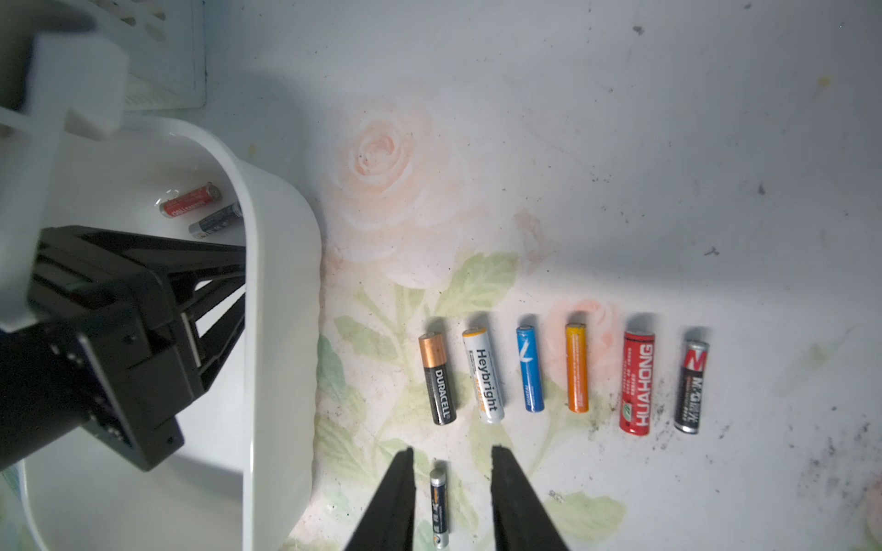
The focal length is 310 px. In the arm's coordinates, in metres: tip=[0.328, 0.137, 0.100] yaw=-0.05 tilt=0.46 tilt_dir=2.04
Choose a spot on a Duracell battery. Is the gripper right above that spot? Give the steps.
Duracell battery: pixel (433, 352)
Spot straight below the gripper: (477, 373)
Gap right in the picture ≈ -0.025 m
Gap up in the picture ≈ 0.009 m
Picture right, in the arm's axes = (cos(yaw), sin(yaw)) = (cos(-0.05), sin(-0.05)) = (0.999, -0.050)
Picture up, in the arm's axes = (-sin(yaw), cos(yaw)) = (0.050, 0.999)
Move = gap right × picture right + gap up × picture up = -0.025 × (0.999, -0.050) + 0.009 × (0.050, 0.999) = (-0.025, 0.010) m
Target = tip + move = (0.328, 0.137) + (-0.025, 0.010) = (0.303, 0.147) m
Distance to move = √((-0.025)² + 0.010²) = 0.027 m
Lined up (within 0.02 m)? 0.027 ≥ 0.02, so no
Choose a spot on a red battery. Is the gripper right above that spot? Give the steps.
Red battery: pixel (203, 196)
Spot straight below the gripper: (477, 373)
Gap right in the picture ≈ -0.180 m
Gap up in the picture ≈ 0.094 m
Picture right, in the arm's axes = (cos(yaw), sin(yaw)) = (cos(-0.05), sin(-0.05)) = (0.999, -0.050)
Picture up, in the arm's axes = (-sin(yaw), cos(yaw)) = (0.050, 0.999)
Move = gap right × picture right + gap up × picture up = -0.180 × (0.999, -0.050) + 0.094 × (0.050, 0.999) = (-0.175, 0.103) m
Target = tip + move = (0.328, 0.137) + (-0.175, 0.103) = (0.153, 0.240) m
Distance to move = √((-0.175)² + 0.103²) = 0.203 m
Lined up (within 0.02 m)? 0.203 ≥ 0.02, so no
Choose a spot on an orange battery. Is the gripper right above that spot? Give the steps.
Orange battery: pixel (577, 347)
Spot straight below the gripper: (477, 373)
Gap right in the picture ≈ 0.050 m
Gap up in the picture ≈ 0.016 m
Picture right, in the arm's axes = (cos(yaw), sin(yaw)) = (cos(-0.05), sin(-0.05)) = (0.999, -0.050)
Picture up, in the arm's axes = (-sin(yaw), cos(yaw)) = (0.050, 0.999)
Move = gap right × picture right + gap up × picture up = 0.050 × (0.999, -0.050) + 0.016 × (0.050, 0.999) = (0.051, 0.013) m
Target = tip + move = (0.328, 0.137) + (0.051, 0.013) = (0.379, 0.150) m
Distance to move = √(0.051² + 0.013²) = 0.053 m
Lined up (within 0.02 m)? 0.053 ≥ 0.02, so no
